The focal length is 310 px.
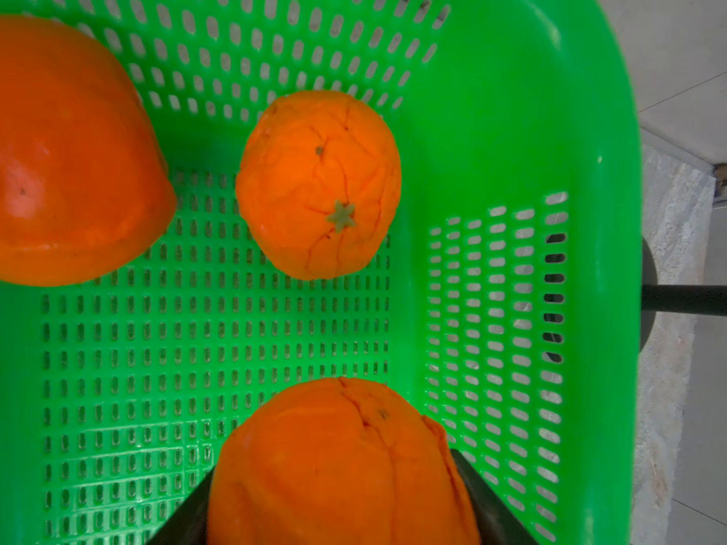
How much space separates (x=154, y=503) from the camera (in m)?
0.14

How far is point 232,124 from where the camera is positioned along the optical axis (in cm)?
14.2

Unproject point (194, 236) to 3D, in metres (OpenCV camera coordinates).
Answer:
(-0.084, -0.016, 0.146)

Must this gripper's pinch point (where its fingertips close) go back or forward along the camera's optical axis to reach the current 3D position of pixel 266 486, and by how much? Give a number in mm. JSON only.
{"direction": "back", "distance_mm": 30}

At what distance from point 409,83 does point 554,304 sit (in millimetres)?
100

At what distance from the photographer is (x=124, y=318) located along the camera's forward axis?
0.13m

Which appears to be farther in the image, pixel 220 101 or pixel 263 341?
pixel 263 341

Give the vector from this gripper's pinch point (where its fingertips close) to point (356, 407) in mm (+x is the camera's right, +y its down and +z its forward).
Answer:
(6, -23, -14)

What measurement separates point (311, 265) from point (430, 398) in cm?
10.9

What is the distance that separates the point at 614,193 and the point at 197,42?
151mm

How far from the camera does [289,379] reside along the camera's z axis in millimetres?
161

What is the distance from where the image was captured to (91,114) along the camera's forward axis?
0.08m

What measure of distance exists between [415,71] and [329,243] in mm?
74

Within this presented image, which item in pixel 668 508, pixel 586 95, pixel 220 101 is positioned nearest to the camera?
pixel 586 95

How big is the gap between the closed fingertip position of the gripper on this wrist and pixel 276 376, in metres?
0.08

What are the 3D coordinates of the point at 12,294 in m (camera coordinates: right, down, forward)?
(-0.148, 0.009, 0.116)

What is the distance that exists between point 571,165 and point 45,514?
254mm

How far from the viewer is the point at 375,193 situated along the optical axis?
0.358ft

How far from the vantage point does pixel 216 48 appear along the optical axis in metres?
0.11

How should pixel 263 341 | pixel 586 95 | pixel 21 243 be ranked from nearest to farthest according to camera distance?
pixel 21 243, pixel 586 95, pixel 263 341

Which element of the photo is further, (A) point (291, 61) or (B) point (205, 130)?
(B) point (205, 130)

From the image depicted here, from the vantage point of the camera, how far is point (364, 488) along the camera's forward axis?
6.3 centimetres

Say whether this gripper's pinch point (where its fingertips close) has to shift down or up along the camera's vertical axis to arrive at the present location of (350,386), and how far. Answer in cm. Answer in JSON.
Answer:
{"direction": "up", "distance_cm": 2.5}

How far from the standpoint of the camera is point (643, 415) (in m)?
0.28

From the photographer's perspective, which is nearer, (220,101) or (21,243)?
(21,243)

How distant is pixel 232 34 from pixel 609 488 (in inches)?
7.82

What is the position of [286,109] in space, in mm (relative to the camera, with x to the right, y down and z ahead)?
(-28, -53, 108)
